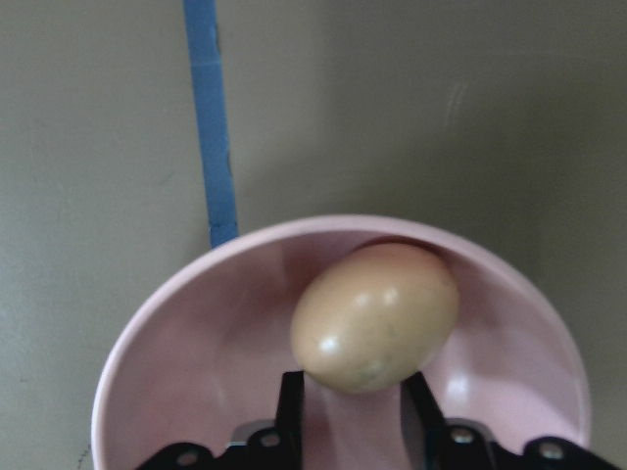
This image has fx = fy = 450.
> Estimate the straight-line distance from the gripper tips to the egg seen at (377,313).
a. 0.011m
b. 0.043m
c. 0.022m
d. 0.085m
b
